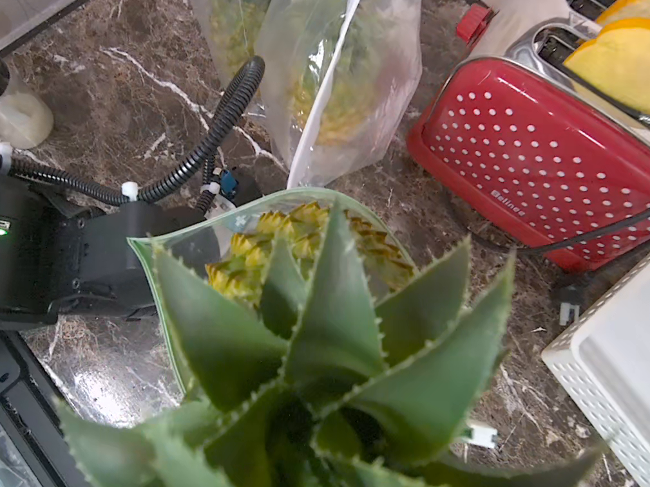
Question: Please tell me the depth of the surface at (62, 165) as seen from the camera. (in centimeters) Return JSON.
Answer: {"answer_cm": 53.5}

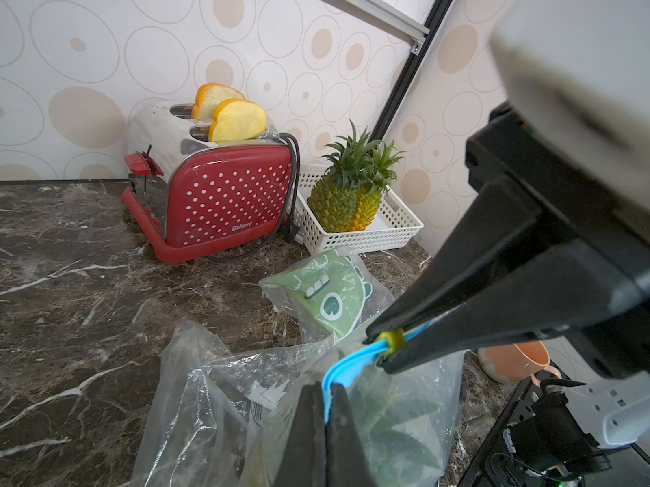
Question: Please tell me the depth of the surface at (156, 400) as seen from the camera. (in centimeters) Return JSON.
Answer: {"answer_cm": 31.9}

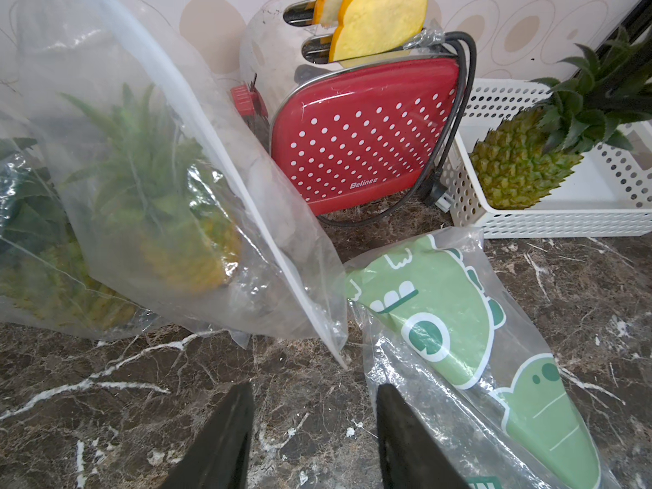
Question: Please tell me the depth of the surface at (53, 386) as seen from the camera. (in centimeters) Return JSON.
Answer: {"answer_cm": 28.3}

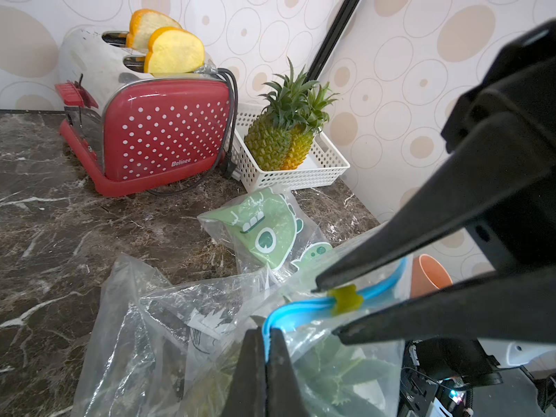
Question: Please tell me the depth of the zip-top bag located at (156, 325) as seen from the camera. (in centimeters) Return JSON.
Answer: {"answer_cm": 30.9}

